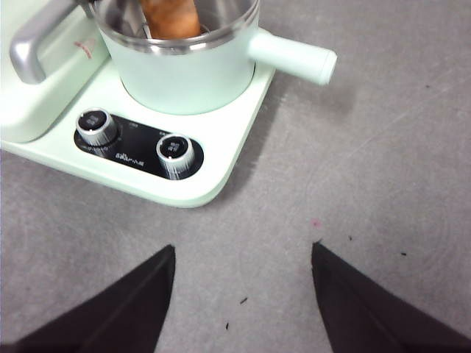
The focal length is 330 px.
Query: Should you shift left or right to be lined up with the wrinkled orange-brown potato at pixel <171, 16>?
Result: left
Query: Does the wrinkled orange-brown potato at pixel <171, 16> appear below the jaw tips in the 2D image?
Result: no
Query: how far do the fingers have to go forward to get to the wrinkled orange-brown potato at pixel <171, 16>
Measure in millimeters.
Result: 237 millimeters
